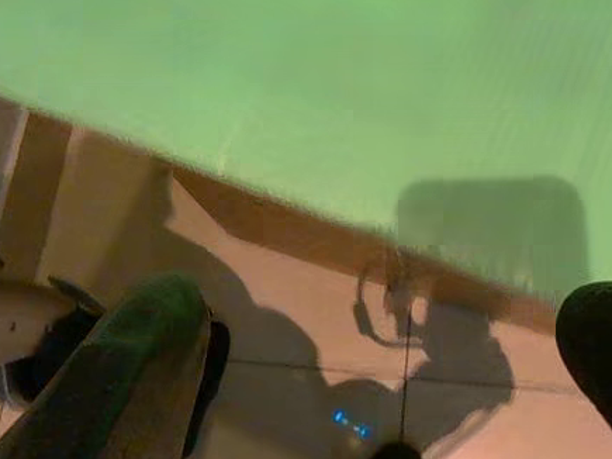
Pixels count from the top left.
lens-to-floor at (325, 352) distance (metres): 0.654
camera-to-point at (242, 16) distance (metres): 0.168
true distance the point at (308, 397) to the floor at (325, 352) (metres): 0.056
